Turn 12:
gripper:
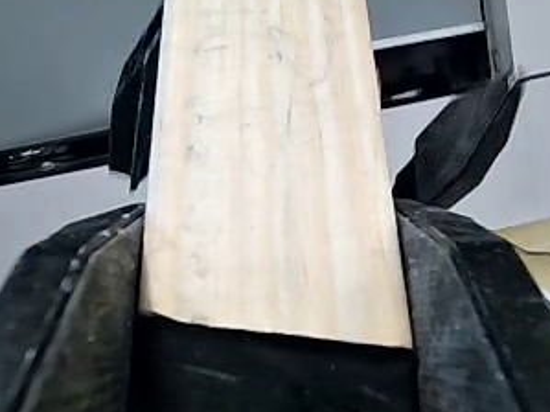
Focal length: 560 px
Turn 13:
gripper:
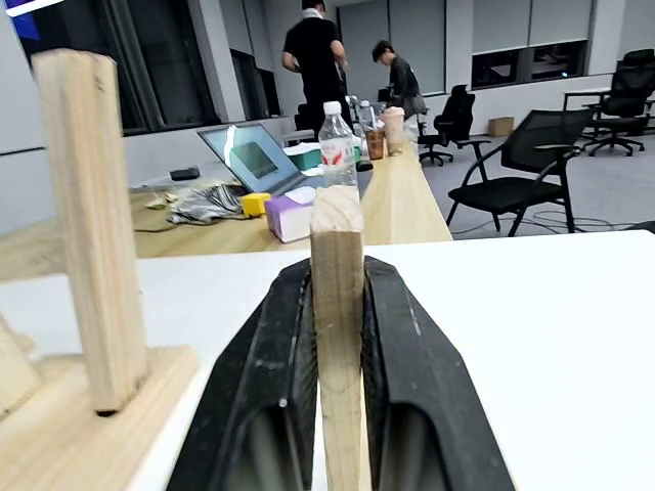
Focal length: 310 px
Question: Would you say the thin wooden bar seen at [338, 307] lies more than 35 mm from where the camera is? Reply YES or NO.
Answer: YES

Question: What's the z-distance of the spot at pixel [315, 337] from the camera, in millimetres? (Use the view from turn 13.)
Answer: ~83 mm

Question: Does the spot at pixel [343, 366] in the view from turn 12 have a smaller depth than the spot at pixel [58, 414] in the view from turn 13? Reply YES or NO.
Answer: YES

